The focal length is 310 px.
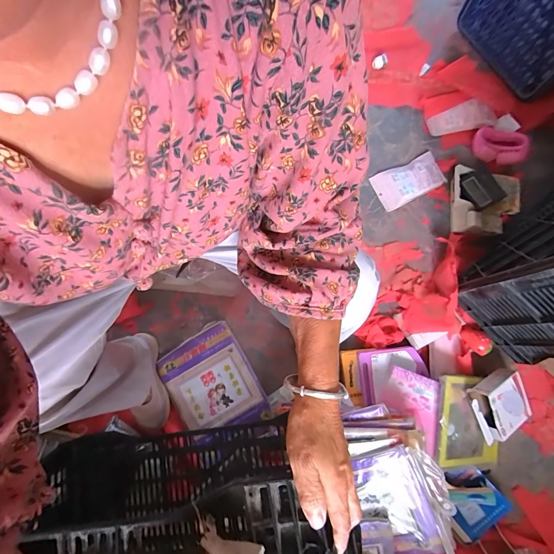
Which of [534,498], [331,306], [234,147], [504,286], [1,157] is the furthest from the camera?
[534,498]

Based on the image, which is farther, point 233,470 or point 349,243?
point 233,470

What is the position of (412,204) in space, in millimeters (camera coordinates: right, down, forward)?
(371, -197, 867)

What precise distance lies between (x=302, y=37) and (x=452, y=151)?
881 mm

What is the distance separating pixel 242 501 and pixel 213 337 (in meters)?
0.54

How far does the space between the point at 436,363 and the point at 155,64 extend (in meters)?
0.81

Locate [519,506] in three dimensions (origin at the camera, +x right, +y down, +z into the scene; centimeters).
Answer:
(58.3, 55.3, 73.9)

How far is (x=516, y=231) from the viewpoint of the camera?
29.74 inches

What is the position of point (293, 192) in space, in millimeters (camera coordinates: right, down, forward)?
(14, -69, 260)

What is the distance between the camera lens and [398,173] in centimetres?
85.9

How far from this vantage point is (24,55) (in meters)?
0.12

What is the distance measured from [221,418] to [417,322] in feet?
1.76

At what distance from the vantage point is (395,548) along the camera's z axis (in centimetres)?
59.5

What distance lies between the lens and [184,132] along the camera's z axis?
0.593 feet

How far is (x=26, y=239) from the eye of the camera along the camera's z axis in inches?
8.31

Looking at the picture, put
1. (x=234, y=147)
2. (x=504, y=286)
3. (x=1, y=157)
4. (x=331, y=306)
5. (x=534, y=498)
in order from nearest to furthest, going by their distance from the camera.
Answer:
(x=1, y=157) → (x=234, y=147) → (x=331, y=306) → (x=504, y=286) → (x=534, y=498)

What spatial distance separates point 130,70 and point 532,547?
1141 mm

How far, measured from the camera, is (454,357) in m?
0.77

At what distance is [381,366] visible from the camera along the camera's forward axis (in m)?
0.73

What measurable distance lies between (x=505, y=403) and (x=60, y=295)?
0.88 meters

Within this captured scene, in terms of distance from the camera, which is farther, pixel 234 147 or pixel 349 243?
pixel 349 243

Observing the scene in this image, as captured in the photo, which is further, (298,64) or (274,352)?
(274,352)

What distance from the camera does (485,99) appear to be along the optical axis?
2.920 feet
